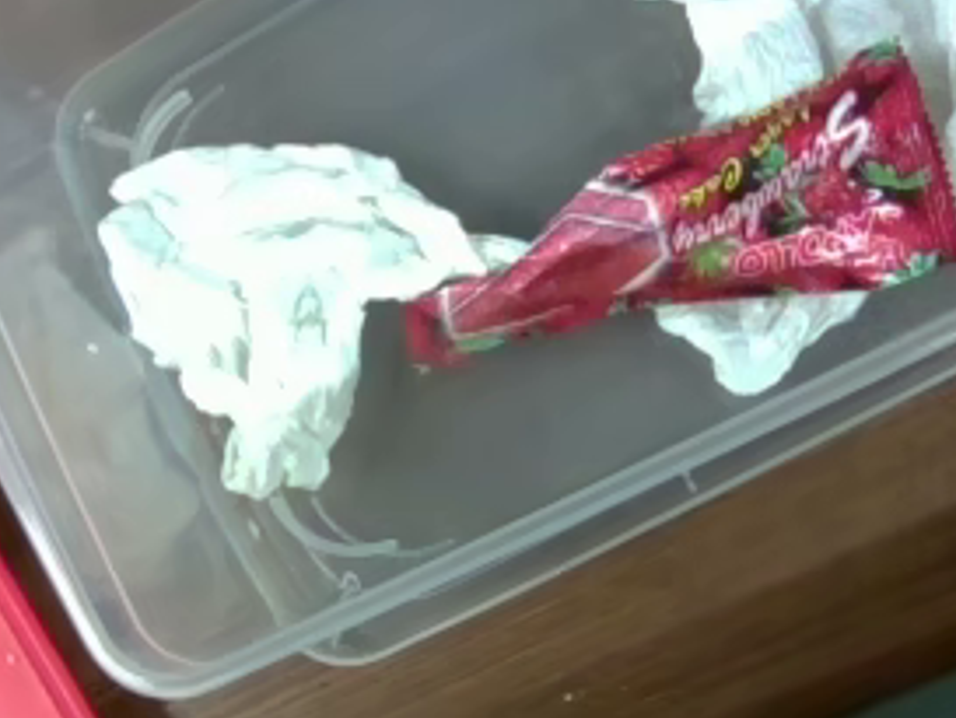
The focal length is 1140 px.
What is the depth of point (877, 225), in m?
0.266
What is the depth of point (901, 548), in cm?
29.6
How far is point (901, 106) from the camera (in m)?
0.265
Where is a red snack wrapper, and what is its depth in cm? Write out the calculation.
Location: (786, 201)
Opposite edges: (408, 324), (936, 148)
Apparent size = √((936 - 408)² + (324 - 148)²) = 557 px
Actual size ≈ 13.3 cm
Distance from the camera = focal length × actual size / apparent size = 1140 × 13.3 / 557 = 27.2 cm
